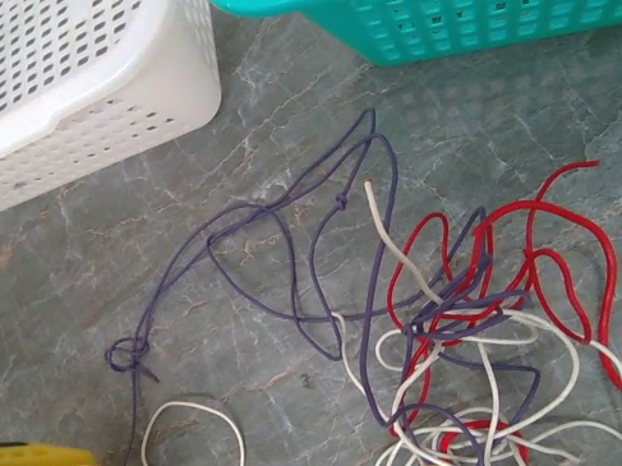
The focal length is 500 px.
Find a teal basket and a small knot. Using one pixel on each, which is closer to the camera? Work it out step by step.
Teal basket: at (396, 31), depth ≈ 19.4 cm
Small knot: at (134, 350), depth ≈ 28.6 cm
Depths: 19.4 < 28.6
Answer: teal basket
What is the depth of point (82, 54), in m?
0.327
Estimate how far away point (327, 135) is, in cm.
25.1
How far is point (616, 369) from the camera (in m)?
0.188
